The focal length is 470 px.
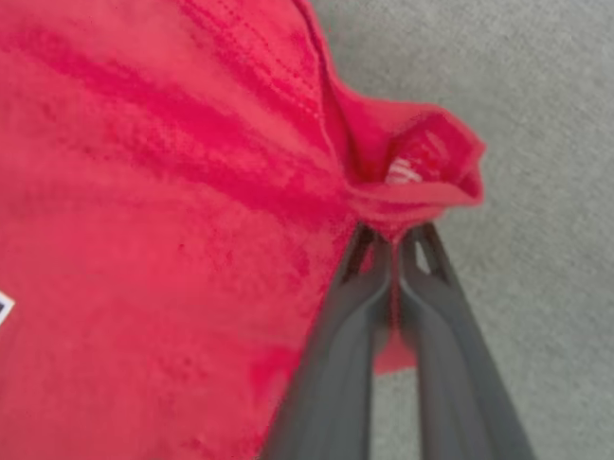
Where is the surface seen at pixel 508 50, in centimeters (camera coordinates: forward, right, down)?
(15.5, 7.3, -6.5)

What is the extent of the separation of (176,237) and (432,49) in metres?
0.108

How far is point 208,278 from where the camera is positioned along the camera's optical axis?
162 mm

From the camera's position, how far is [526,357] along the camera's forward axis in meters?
0.163

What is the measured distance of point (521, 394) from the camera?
164 millimetres

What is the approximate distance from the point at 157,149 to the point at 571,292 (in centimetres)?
15.4

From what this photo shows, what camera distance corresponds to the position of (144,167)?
160mm

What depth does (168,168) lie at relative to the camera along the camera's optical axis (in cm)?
16.0

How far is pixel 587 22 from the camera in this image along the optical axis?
15.5cm

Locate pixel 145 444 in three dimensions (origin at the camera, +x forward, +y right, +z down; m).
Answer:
(0.168, -0.052, 0.070)

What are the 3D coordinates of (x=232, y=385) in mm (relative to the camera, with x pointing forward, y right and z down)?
(165, -24, 51)

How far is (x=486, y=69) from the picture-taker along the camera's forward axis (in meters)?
0.155

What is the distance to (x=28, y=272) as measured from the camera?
0.166m

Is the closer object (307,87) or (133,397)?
(307,87)

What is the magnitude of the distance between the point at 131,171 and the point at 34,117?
1.37 inches

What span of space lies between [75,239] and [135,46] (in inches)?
2.57

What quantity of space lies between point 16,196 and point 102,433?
0.082 metres

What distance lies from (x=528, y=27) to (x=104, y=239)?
0.165m

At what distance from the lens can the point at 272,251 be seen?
0.160m
